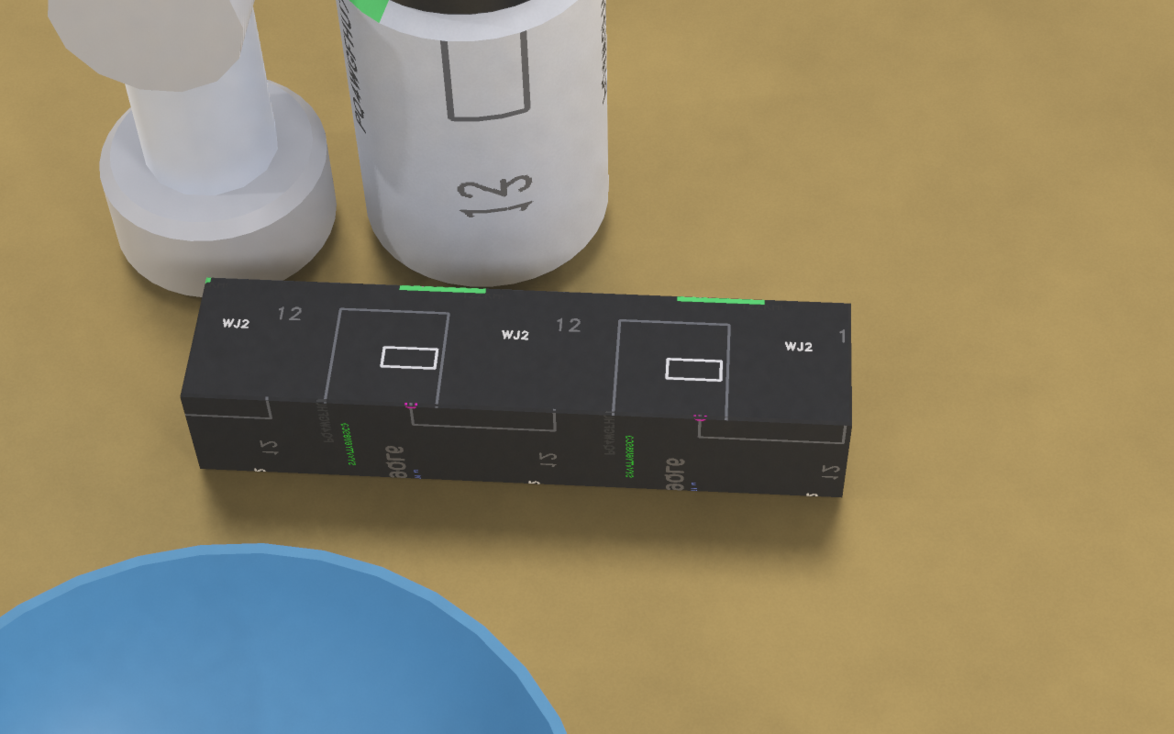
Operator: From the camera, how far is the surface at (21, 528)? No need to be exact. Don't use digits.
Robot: twenty-five inches
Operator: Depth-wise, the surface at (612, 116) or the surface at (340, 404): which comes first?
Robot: the surface at (340, 404)
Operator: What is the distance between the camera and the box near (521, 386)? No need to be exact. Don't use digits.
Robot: twenty-four inches
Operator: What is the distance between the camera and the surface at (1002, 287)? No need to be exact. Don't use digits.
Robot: twenty-seven inches
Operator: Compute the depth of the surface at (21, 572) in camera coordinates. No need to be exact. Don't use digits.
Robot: twenty-four inches
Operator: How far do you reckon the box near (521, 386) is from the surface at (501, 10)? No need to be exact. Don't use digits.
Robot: four inches
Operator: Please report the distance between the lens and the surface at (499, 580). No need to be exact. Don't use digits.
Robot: twenty-four inches
